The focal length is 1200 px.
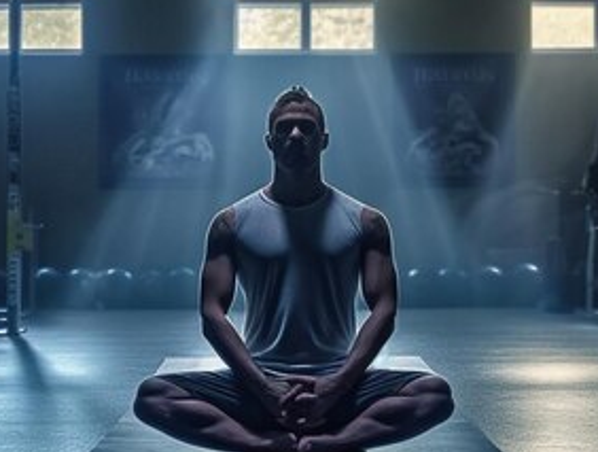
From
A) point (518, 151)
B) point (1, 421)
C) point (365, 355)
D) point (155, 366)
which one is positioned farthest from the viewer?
point (518, 151)

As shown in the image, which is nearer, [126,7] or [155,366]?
[155,366]

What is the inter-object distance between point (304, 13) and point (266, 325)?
7.46 metres

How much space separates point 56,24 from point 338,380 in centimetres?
798

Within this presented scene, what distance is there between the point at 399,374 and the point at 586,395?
1693mm

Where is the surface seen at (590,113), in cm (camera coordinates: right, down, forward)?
(253, -97, 1033)

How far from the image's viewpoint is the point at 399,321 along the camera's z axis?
829 cm

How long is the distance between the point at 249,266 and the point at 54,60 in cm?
748

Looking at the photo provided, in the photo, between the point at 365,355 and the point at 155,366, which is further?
the point at 155,366

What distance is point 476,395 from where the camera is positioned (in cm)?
473

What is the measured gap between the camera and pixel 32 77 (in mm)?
10396

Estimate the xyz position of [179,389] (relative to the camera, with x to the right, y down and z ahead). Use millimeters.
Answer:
(-320, 436, 3211)

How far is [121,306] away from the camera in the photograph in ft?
31.3

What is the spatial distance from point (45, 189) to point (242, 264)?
736 centimetres

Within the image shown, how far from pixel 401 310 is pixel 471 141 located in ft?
6.02

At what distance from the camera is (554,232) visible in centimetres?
1025

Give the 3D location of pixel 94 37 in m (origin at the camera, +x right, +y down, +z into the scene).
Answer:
(-1.79, -1.65, 10.38)

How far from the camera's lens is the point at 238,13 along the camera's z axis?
10.5 m

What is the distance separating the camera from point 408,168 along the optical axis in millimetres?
10374

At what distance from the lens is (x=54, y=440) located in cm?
373

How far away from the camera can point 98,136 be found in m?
10.4

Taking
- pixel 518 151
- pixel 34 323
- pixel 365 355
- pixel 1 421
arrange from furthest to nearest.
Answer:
1. pixel 518 151
2. pixel 34 323
3. pixel 1 421
4. pixel 365 355
